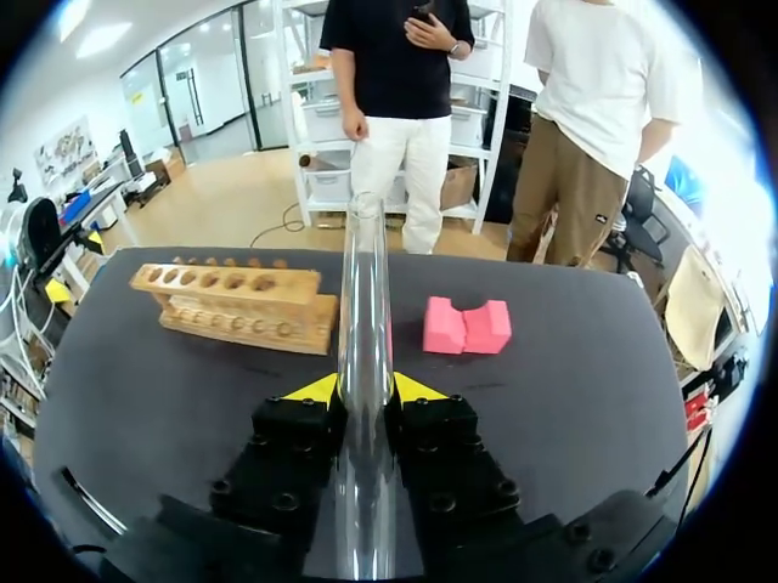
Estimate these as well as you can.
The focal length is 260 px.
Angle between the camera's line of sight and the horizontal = 50 deg
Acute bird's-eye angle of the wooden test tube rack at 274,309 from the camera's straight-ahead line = 87 deg
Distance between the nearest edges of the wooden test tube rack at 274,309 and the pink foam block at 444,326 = 3.5in
